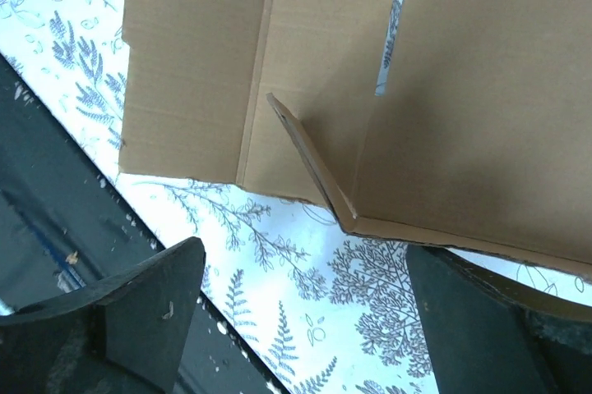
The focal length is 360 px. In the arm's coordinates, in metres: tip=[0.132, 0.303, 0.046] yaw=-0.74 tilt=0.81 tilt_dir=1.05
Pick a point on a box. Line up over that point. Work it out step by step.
Box: pixel (488, 160)
Going straight down, the gripper lands at: (322, 228)
Gap right in the image: about 0.079 m
Gap up in the image: about 0.035 m
Image right, in the arm's axes = (cos(yaw), sin(yaw)) = (cos(-0.74), sin(-0.74)) = (0.738, -0.674)
Image up, in the arm's axes = (-sin(yaw), cos(yaw)) = (0.674, 0.738)
Move = gap right * image right + gap up * image up = 0.079 * (0.738, -0.674) + 0.035 * (0.674, 0.738) = (0.082, -0.027) m
New position = tip + move = (0.132, 0.303) + (0.082, -0.027) = (0.214, 0.276) m
Distance to move = sqrt(0.082^2 + (-0.027)^2) = 0.086 m
Lined up before moving (within 0.02 m)? 0.086 >= 0.02, so no
